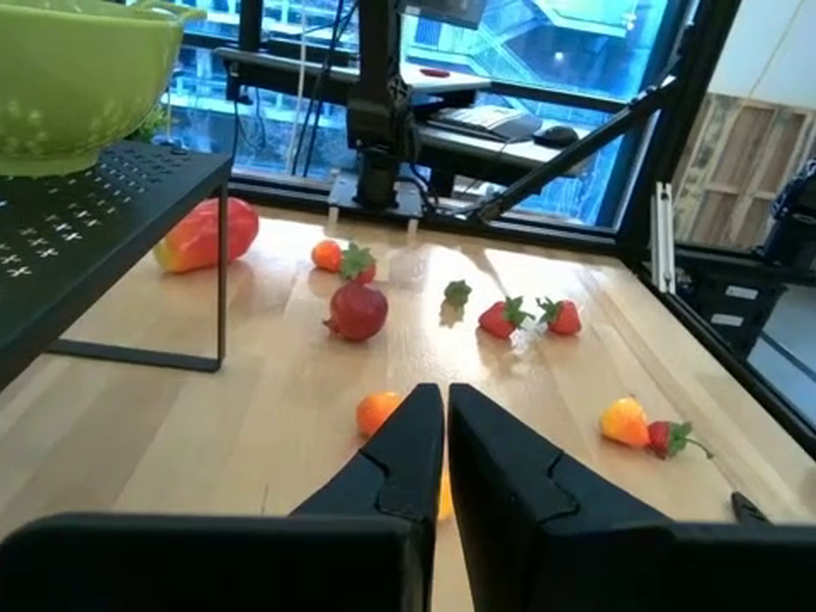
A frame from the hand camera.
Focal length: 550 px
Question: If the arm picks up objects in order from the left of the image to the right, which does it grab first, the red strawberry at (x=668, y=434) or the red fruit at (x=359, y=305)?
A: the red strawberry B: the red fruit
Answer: B: the red fruit

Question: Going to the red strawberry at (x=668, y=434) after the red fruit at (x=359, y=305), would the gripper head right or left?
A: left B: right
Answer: B: right

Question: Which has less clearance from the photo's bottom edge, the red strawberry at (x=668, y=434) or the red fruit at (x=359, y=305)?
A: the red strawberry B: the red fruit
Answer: A: the red strawberry

